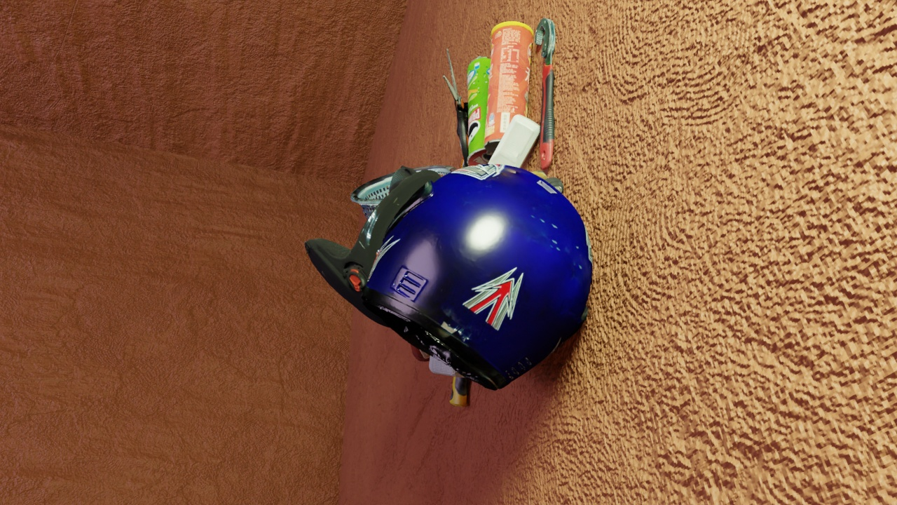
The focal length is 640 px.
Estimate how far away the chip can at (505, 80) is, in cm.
107.0
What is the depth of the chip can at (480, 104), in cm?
118.8
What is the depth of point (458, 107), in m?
1.187
